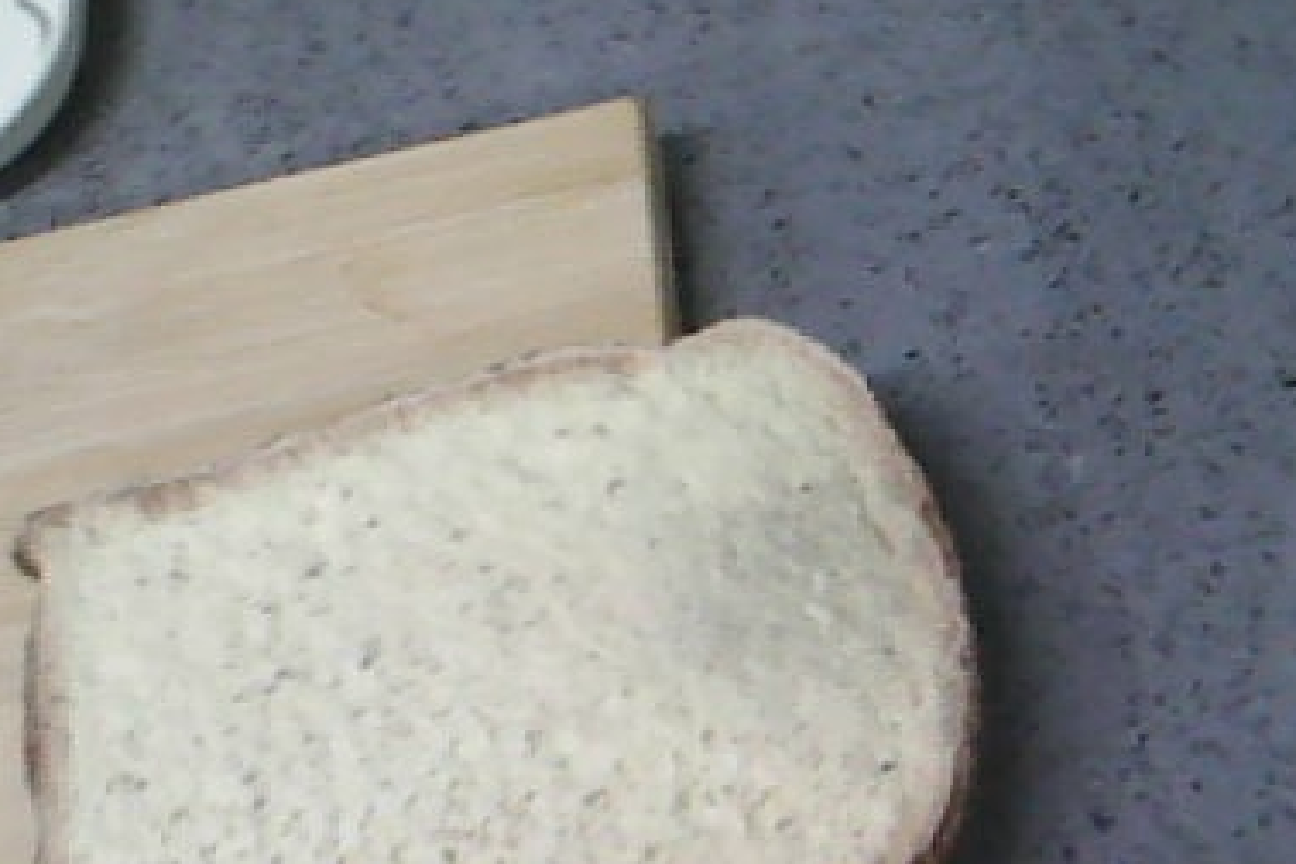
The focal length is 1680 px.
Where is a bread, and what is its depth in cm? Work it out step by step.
Location: (529, 701)
Edge pixels: (37, 813), (970, 654)
Span in pixels = √((970 − 37)² + (813 − 654)²) = 946 px
Physical span ≈ 13.5 cm
Distance from the camera = focal length × physical span / span in pixels = 1680 × 13.5 / 946 = 24.0 cm
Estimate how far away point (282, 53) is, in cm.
36.0
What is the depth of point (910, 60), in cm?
31.8
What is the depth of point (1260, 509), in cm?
25.9
